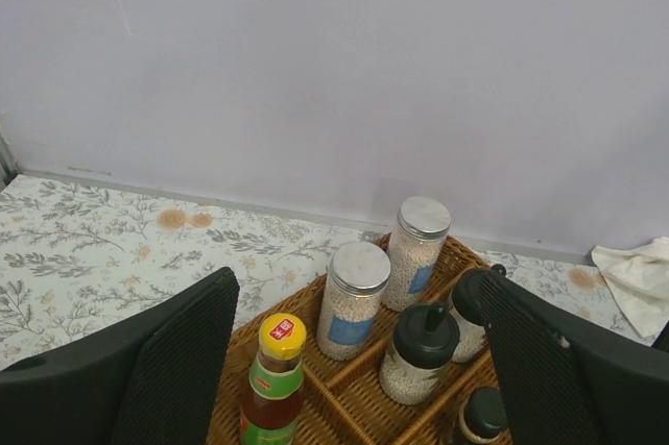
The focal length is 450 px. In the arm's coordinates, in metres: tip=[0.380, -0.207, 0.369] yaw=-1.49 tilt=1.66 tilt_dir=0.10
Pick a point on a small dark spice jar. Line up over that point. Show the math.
Small dark spice jar: at (477, 426)
Going straight down, the gripper lands: below the image
Error right in the image ~ 0.147 m
Error up in the image ~ 0.059 m
Image right, in the arm's axes = (cos(yaw), sin(yaw)) = (cos(-1.49), sin(-1.49)) = (0.081, -0.997)
Image up, in the arm's axes = (-sin(yaw), cos(yaw)) = (0.997, 0.081)
Move = error right * image right + error up * image up = 0.147 * (0.081, -0.997) + 0.059 * (0.997, 0.081) = (0.071, -0.142) m
New position = tip + move = (0.380, -0.207) + (0.071, -0.142) = (0.451, -0.349) m
Length of the move = sqrt(0.071**2 + (-0.142)**2) = 0.159 m
Lined up before moving (within 0.02 m)? 0.159 >= 0.02, so no
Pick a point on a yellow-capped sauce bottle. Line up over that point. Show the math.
Yellow-capped sauce bottle: at (275, 401)
Going straight down, the gripper lands: below the image
Error right in the image ~ -0.029 m
Error up in the image ~ 0.054 m
Image right, in the arm's axes = (cos(yaw), sin(yaw)) = (cos(-1.49), sin(-1.49)) = (0.081, -0.997)
Image up, in the arm's axes = (-sin(yaw), cos(yaw)) = (0.997, 0.081)
Move = error right * image right + error up * image up = -0.029 * (0.081, -0.997) + 0.054 * (0.997, 0.081) = (0.051, 0.033) m
New position = tip + move = (0.380, -0.207) + (0.051, 0.033) = (0.431, -0.174) m
Length of the move = sqrt(0.051**2 + 0.033**2) = 0.061 m
Lined up before moving (within 0.02 m)? 0.061 >= 0.02, so no
